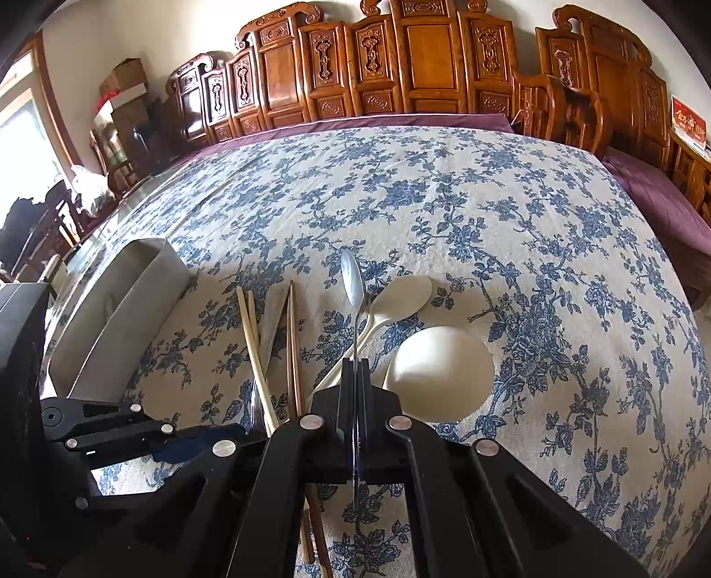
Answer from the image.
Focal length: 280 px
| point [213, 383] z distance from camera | 0.18 metres |
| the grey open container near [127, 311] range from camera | 0.19 metres |
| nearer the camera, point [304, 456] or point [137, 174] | Point [304, 456] |
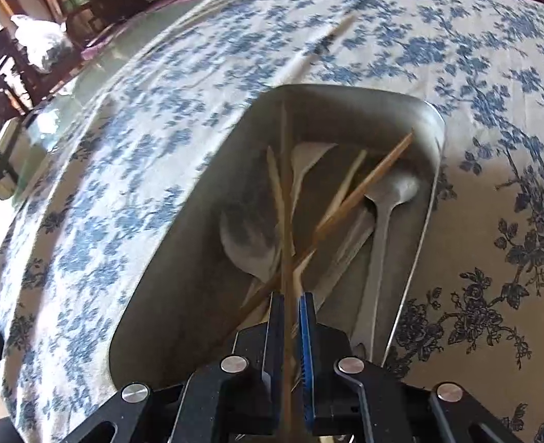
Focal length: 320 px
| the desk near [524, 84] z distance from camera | 0.21 metres |
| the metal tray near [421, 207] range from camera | 0.18 metres |
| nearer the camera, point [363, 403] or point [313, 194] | Point [363, 403] |
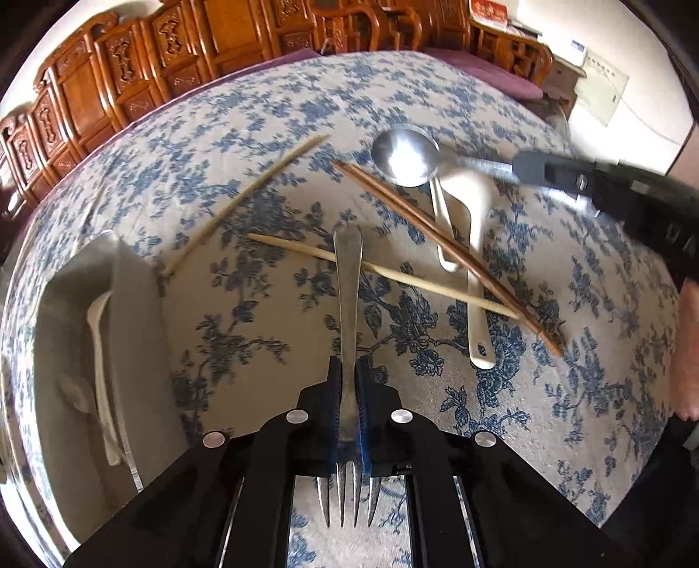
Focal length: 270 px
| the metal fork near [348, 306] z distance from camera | 0.15 metres |
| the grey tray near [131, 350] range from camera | 0.11 metres |
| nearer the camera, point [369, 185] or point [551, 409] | Point [551, 409] |
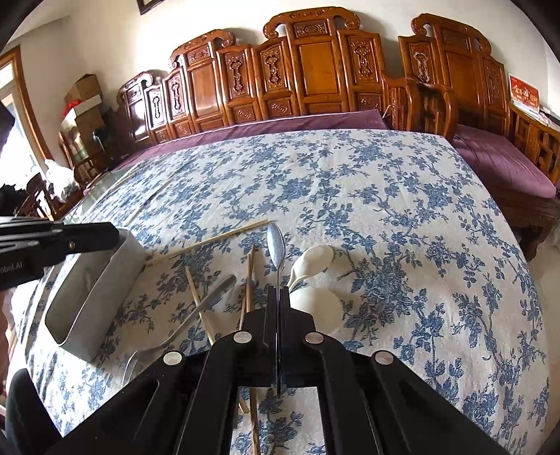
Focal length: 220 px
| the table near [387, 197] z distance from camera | 0.30 metres |
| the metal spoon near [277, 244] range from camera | 0.16 metres |
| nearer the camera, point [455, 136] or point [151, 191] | Point [151, 191] |
